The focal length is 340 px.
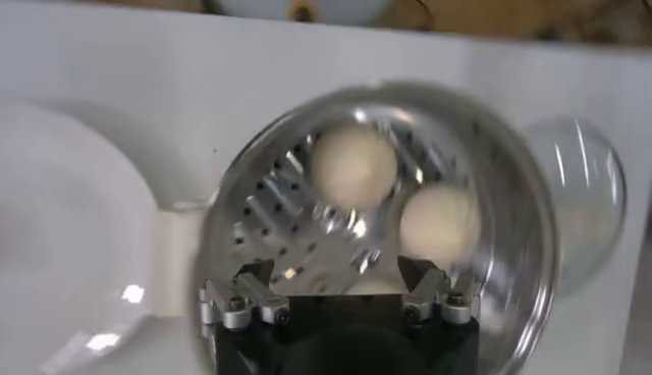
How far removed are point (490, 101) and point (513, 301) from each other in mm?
293

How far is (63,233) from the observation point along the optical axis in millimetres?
400

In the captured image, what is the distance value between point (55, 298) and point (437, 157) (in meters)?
0.481

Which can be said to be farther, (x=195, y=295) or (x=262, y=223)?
(x=262, y=223)

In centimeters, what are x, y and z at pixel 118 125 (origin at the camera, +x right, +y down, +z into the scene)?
(-25.0, -8.1, 39.7)

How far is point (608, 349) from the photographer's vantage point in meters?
0.621

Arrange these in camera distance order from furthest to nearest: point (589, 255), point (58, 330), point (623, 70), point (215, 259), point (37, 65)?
point (589, 255) → point (623, 70) → point (58, 330) → point (37, 65) → point (215, 259)

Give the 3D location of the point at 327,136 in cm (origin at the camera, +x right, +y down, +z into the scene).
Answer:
(-0.1, -4.8, 28.4)

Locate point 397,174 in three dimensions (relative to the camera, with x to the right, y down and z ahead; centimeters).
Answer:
(6.7, -1.8, 32.3)

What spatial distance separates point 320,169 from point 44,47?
352mm

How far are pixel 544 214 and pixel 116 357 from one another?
53.3cm

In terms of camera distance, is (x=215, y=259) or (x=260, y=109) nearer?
(x=215, y=259)

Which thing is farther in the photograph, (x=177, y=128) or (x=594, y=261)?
(x=594, y=261)

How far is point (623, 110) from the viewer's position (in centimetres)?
52.6

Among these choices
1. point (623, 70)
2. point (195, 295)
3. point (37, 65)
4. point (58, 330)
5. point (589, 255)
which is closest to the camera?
point (195, 295)

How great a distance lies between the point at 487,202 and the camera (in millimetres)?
344

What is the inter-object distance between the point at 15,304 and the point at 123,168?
218 millimetres

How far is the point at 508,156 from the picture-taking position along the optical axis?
28.4 cm

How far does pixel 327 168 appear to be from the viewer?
0.888 feet

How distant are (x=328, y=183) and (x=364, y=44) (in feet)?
0.826

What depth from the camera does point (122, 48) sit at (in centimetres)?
38.5

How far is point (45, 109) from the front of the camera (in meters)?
0.356

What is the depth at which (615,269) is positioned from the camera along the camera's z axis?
1.930 feet
